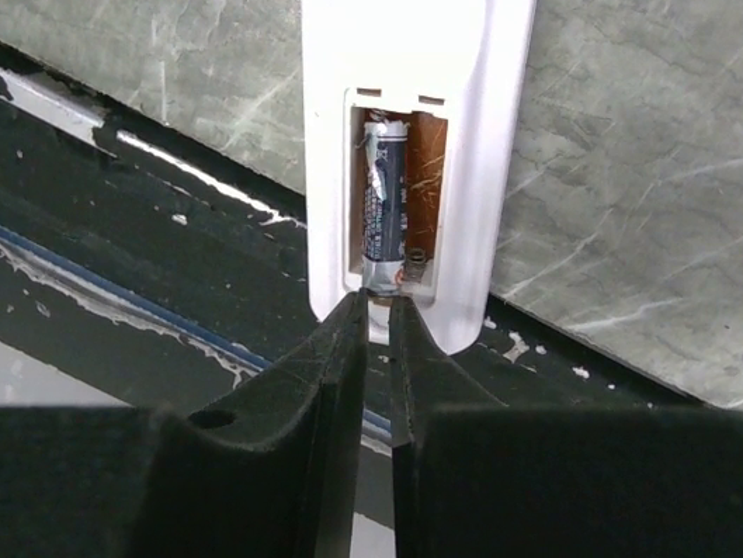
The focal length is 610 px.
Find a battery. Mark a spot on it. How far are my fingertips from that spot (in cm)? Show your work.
Where the fingertips would meet: at (377, 306), depth: about 14.9 cm
Battery: at (384, 211), depth: about 14.0 cm
Forward = object depth - fingertip depth = 14.0 - 14.9 = -0.9 cm
Right of the fingertips: about 0.2 cm
Down from the fingertips: about -2.3 cm
Straight-line distance = sqrt(forward^2 + right^2 + down^2) = sqrt((-0.9)^2 + 0.2^2 + (-2.3)^2) = 2.5 cm
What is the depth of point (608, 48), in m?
0.135
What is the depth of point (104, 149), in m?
0.180
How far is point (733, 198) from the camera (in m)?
0.146
